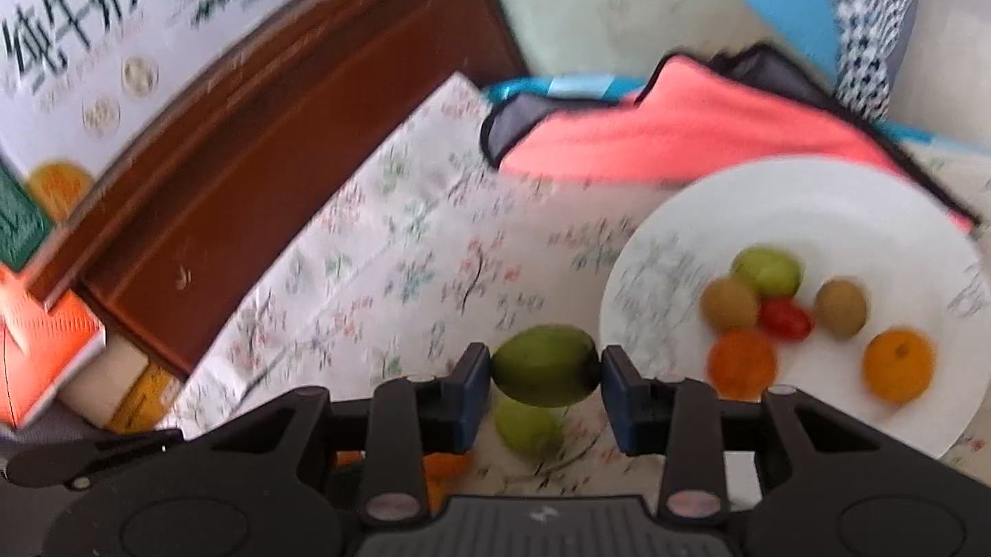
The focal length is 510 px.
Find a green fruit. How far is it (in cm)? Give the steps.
Position in the image: (551, 364)
Opposite edges: (545, 325), (545, 406)
Size in the image = 406 - 325 = 81 px
Actual size: about 2.3 cm
Distance = focal length * actual size / size in the image = 510 * 2.3 / 81 = 14.5 cm
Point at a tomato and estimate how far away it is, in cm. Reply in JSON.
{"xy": [780, 314], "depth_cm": 21.4}
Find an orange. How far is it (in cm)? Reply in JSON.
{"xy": [898, 361], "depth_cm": 16.7}
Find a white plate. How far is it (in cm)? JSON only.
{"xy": [849, 218], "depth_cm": 25.1}
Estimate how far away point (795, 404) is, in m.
0.080
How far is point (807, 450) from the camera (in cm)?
6.4
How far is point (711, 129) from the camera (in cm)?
31.1
